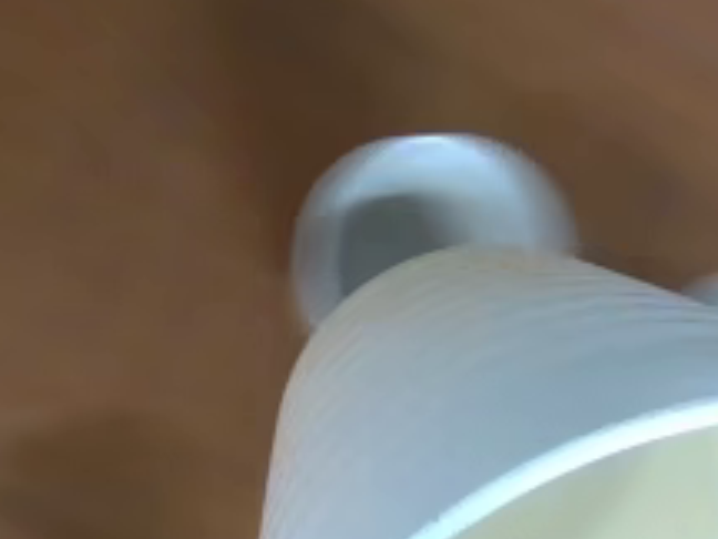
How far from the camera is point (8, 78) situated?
399 millimetres

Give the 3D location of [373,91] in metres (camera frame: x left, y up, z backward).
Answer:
(-0.005, 0.068, -0.426)

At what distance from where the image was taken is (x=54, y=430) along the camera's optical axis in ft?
1.260

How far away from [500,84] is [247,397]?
0.158m

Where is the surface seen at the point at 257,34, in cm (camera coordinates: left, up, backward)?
(4.0, 9.0, -42.0)

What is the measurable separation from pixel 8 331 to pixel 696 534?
290 millimetres

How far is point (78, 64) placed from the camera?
0.405 meters

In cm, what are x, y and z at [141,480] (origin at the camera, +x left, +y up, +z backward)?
(8.0, -7.8, -38.8)

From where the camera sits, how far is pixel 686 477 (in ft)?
0.516

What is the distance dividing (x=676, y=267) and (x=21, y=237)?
0.255 meters

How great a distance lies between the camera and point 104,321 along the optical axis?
1.291 feet

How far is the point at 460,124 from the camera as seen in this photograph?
0.432 m

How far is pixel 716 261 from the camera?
0.445 metres

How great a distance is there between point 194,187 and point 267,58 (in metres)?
0.058

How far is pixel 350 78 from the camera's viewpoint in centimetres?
42.5

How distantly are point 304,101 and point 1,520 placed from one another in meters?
0.194

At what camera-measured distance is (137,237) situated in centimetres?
40.0
